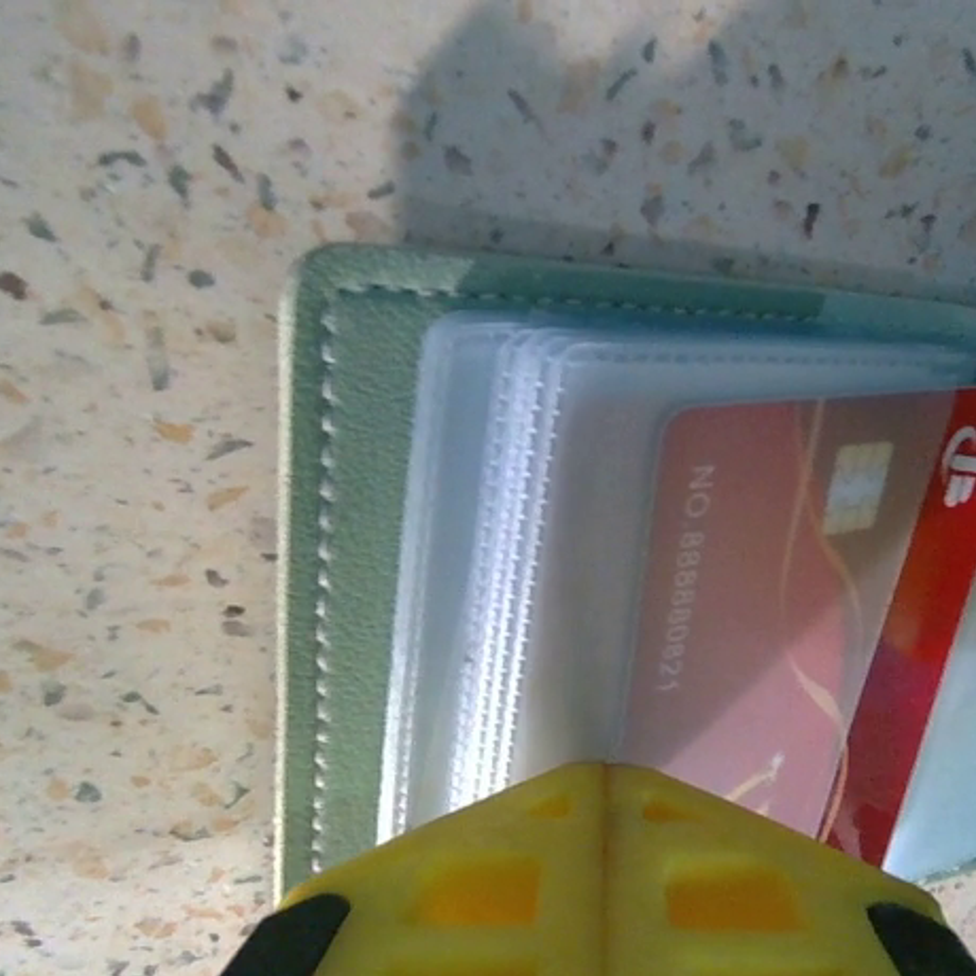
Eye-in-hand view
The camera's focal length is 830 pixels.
the red credit card located at (960, 499) forward distance from tips along the gripper's pointing direction: 2.9 centimeters
up-down alignment to the card holder located at (361, 308), tool frame: 5.6 centimeters up
the red credit card located at (960, 499) lateral side vs the fingertips: right
the card holder located at (361, 308) lateral position vs fingertips: 2.1 centimeters to the left
